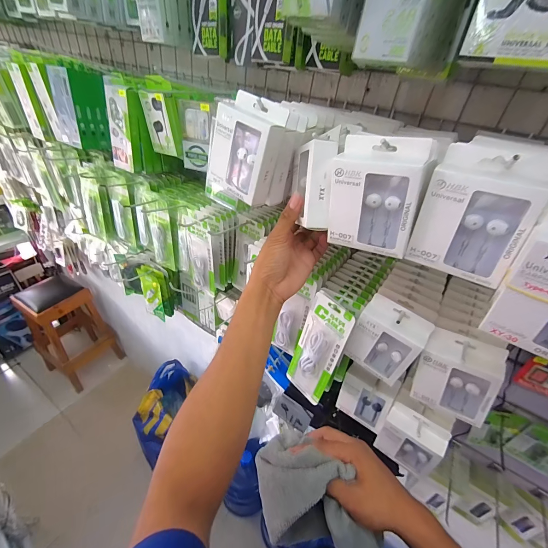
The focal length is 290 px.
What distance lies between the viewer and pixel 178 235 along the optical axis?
0.721 metres

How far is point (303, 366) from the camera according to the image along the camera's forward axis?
49.4 cm

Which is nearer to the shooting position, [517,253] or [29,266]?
[517,253]

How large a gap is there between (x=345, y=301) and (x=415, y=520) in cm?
27.6

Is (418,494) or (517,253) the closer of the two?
(517,253)

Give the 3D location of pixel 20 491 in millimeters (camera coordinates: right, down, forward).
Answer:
(-1294, 1109, 1453)

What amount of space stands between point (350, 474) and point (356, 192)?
0.332 meters

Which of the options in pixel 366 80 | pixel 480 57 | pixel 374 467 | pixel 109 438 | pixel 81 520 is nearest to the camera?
pixel 480 57

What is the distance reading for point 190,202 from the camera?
26.86 inches

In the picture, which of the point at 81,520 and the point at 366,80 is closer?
the point at 366,80

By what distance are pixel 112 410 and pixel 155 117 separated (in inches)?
78.23

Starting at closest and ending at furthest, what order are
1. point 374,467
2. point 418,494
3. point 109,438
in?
point 374,467 < point 418,494 < point 109,438

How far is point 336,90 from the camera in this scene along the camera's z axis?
550mm

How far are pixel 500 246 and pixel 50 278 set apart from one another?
228.5cm

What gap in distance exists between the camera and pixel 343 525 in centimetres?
34.0

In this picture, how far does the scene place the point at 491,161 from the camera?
0.868 ft

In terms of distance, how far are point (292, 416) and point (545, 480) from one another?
23.34 inches

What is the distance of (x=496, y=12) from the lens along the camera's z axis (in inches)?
10.85

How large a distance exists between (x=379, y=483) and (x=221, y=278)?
50.3 centimetres

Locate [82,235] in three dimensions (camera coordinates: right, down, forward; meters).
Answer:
(-0.712, -0.145, 1.061)

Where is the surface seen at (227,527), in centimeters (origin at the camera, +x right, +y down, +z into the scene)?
(-23.3, 127.9, 143.7)

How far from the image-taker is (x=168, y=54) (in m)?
0.722

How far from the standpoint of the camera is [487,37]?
0.942 ft
